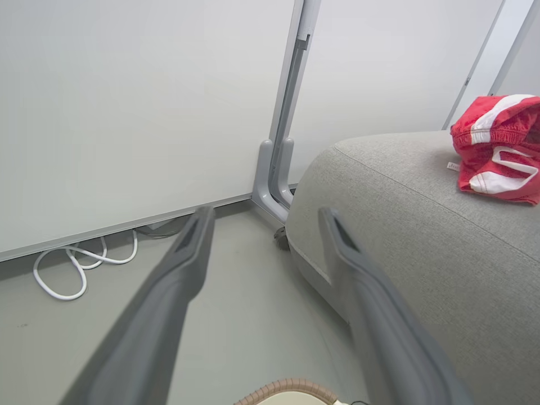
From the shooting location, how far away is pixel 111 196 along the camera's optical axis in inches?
21.97

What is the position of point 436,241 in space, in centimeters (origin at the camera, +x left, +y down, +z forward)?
(-21.3, 5.0, 34.5)

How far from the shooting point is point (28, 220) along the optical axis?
48.6 cm

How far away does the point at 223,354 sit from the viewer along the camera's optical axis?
0.48 meters

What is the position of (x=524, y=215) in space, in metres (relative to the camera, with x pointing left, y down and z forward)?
(-0.314, 0.016, 0.323)

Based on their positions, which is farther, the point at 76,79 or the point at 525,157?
the point at 76,79

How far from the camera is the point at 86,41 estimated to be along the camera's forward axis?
0.40 metres

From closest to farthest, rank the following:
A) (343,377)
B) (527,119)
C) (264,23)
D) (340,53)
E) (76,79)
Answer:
(527,119)
(76,79)
(343,377)
(264,23)
(340,53)

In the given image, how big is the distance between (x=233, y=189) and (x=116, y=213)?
11.53 inches

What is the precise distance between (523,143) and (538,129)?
0.075 ft

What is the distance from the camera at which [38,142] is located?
0.43 metres

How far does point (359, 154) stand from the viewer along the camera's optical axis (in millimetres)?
463

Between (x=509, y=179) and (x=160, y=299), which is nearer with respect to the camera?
(x=160, y=299)

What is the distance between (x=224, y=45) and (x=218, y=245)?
460 mm

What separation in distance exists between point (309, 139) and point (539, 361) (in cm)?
69.8

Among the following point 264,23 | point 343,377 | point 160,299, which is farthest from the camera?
point 264,23

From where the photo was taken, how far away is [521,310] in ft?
0.92

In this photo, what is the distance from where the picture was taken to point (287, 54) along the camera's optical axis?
2.062 ft

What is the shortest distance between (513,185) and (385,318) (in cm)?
38.3

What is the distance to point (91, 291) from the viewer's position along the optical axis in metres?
0.55

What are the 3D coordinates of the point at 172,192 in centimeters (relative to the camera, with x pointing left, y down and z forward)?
(22.7, -2.4, 64.2)

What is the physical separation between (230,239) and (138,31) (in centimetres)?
49.8
